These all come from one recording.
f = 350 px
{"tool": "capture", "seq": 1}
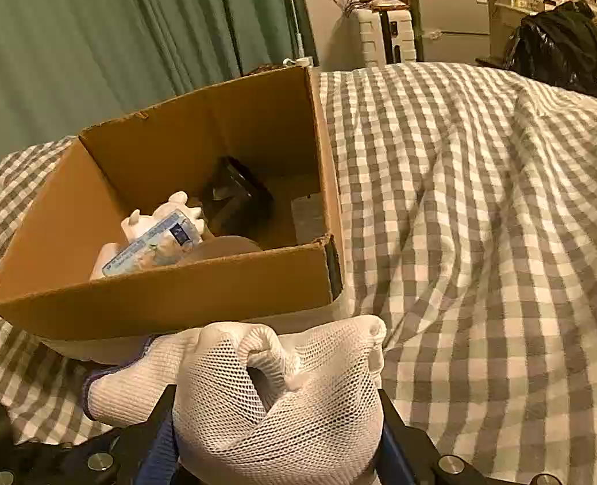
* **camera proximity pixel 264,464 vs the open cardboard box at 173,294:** Pixel 264,464
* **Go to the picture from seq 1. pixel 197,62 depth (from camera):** 205 cm
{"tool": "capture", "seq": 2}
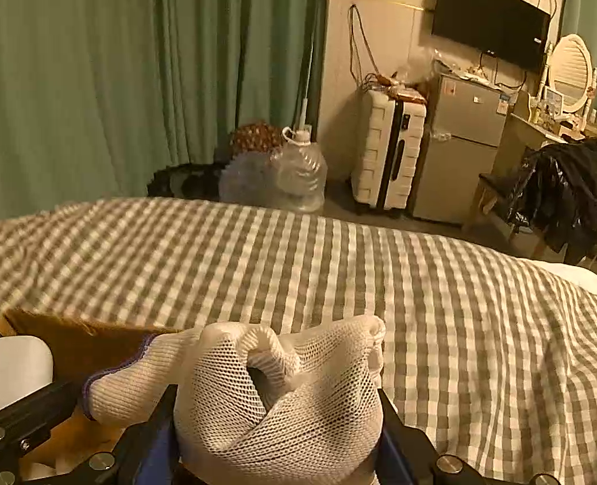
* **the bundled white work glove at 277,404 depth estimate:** 9 cm
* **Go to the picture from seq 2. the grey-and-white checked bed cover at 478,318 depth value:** 29 cm
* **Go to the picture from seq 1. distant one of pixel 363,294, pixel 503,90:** Pixel 503,90
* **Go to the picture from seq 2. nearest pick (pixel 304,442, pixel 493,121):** Pixel 304,442
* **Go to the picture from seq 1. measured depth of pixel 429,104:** 34 cm
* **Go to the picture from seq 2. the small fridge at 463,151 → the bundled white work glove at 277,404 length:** 187 cm
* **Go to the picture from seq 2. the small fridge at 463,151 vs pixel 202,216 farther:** The small fridge at 463,151
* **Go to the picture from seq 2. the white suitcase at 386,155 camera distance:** 168 cm
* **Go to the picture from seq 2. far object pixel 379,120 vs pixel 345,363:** Pixel 379,120
